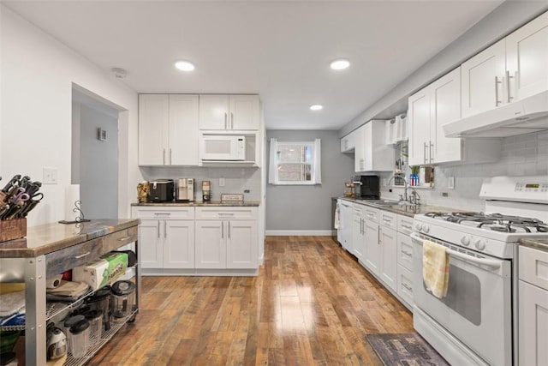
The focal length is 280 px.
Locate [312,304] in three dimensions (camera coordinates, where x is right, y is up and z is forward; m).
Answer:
(0.37, -1.16, 2.67)

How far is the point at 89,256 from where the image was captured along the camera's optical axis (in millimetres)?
1730

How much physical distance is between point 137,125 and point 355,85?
2816 mm

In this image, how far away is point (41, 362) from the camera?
134 cm

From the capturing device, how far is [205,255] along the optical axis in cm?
346

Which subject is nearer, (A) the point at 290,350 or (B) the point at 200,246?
(A) the point at 290,350

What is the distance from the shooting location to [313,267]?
12.6 ft

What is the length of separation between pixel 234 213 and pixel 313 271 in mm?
1308

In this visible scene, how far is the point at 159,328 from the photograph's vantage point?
7.32ft

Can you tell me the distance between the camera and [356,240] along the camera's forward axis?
157 inches

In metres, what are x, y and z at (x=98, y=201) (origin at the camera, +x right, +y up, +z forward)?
(-2.81, -0.29, 4.45)

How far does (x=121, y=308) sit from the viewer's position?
2217 millimetres

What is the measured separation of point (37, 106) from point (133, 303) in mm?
1708

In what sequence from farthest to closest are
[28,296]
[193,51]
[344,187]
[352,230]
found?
[344,187]
[352,230]
[193,51]
[28,296]

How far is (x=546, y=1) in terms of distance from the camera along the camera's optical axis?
1.54m

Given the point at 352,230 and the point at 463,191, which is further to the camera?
the point at 352,230

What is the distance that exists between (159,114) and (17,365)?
2917 mm

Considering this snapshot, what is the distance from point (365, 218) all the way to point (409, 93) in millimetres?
1573

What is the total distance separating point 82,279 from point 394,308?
2552mm

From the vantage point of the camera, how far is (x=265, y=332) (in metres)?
2.18

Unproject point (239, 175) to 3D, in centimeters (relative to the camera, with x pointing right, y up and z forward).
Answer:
(-49, 11, 396)

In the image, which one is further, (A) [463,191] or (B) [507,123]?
(A) [463,191]

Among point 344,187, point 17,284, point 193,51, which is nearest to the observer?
point 17,284
